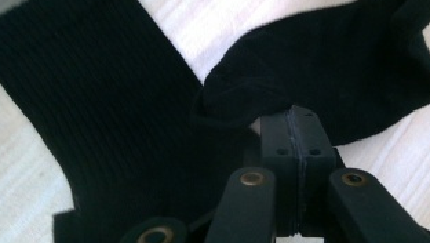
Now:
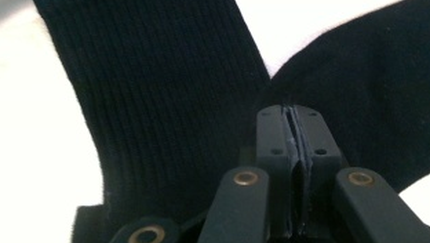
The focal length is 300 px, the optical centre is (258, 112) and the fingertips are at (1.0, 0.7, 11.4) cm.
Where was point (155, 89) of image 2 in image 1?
[100, 111]
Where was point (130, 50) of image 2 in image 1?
[72, 80]
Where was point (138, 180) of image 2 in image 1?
[100, 182]
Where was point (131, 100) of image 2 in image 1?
[81, 121]
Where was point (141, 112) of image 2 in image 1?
[92, 130]
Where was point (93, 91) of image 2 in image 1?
[47, 120]
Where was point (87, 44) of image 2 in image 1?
[34, 83]
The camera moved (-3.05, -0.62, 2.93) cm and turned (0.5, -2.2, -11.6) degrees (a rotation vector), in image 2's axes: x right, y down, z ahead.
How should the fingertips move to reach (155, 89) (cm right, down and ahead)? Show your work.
Match in image 1: (100, 111)
Lens distortion: small
With the camera's turn undone = (100, 111) rotated by (-0.5, 2.2, 11.6) degrees = (117, 84)
Parallax in x = 117 - 155 = -38 px
Pixels from centre = 117 - 258 = -141 px
Depth = (focal length × move right - pixels from centre × move ahead) / parallax = (300 × (-3.05) - (-141) × 2.93) / (-38) = (-915 - (-413.13)) / (-38) = -501.87 / (-38) = 13.2 cm
Right of the camera = (x - centre x) × depth / focal length = (155 - 258) × 13.2 / 300 = -4.5 cm
Down from the camera = (y - centre y) × depth / focal length = (89 - 112) × 13.2 / 300 = -1.0 cm
From the fingertips = (right, down, depth) - fingertips = (-4.5, -1.0, 13.2) - (1.0, 0.7, 11.4) = (-5.5, -1.7, 1.8) cm
Would closing now pinch that exact spot? no
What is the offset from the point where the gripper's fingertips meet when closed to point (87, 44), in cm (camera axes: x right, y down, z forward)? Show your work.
Match in image 1: (34, 83)
Lens distortion: small
With the camera's turn undone = (34, 83) rotated by (-0.5, 2.2, 11.6) degrees = (61, 44)
Parallax in x = 61 - 87 = -26 px
Pixels from centre = 61 - 258 = -197 px
Depth = (focal length × move right - pixels from centre × move ahead) / parallax = (300 × (-3.05) - (-197) × 2.93) / (-26) = (-915 - (-577.21)) / (-26) = -337.79 / (-26) = 13.0 cm
Right of the camera = (x - centre x) × depth / focal length = (87 - 258) × 13.0 / 300 = -7.4 cm
Down from the camera = (y - centre y) × depth / focal length = (44 - 112) × 13.0 / 300 = -2.9 cm
From the fingertips = (right, down, depth) - fingertips = (-7.4, -2.9, 13.0) - (1.0, 0.7, 11.4) = (-8.4, -3.6, 1.6) cm
Would closing now pinch that exact spot? no
